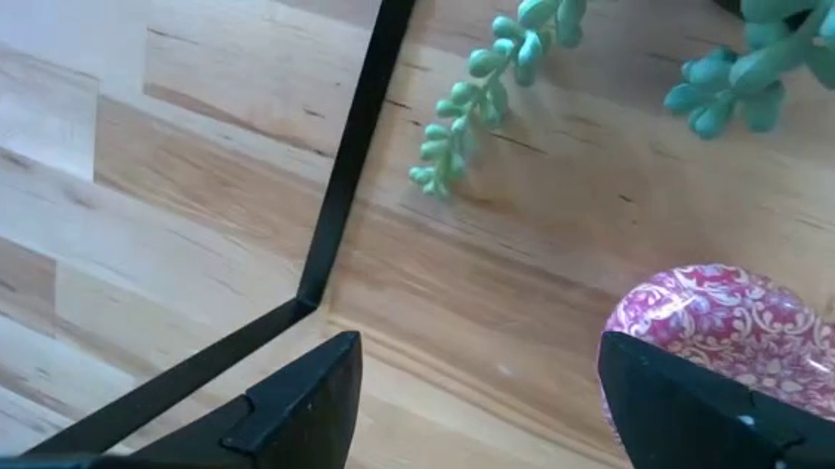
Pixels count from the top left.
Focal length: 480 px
The gap from the gripper tips to the pink holder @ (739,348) is around 63 millimetres.
I can touch the green potted plant with my fingertips by moving 0 millimetres left, 55 millimetres up and 64 millimetres forward.
